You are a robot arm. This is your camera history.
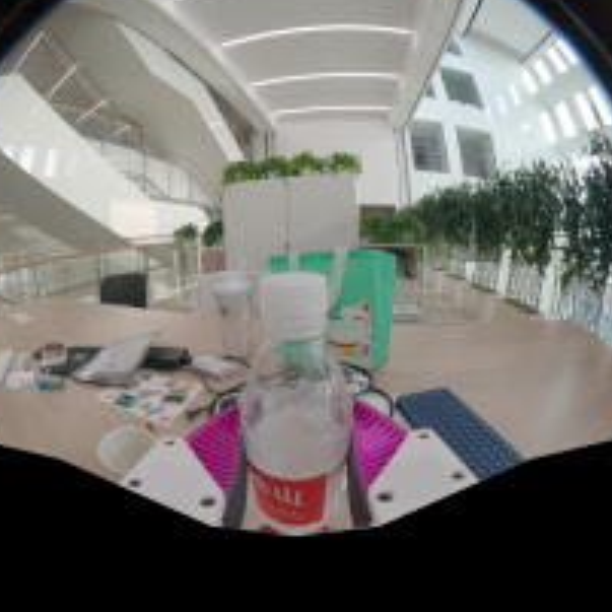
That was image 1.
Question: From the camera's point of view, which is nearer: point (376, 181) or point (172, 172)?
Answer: point (172, 172)

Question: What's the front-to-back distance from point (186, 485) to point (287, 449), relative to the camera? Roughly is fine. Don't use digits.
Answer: three centimetres

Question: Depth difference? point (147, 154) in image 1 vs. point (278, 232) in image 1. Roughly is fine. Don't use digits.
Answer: one hundred seven centimetres

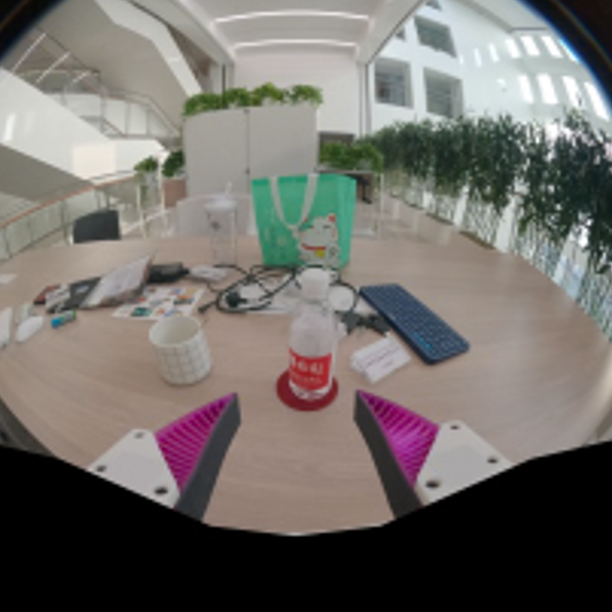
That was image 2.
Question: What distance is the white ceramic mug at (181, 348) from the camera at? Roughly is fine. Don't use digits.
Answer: thirty-two centimetres

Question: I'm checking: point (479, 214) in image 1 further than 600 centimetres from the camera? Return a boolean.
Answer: false

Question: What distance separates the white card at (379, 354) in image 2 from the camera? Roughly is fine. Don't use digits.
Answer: forty centimetres

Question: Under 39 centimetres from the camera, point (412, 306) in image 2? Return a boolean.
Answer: false

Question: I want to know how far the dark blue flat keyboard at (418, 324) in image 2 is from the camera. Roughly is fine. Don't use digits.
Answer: forty-eight centimetres

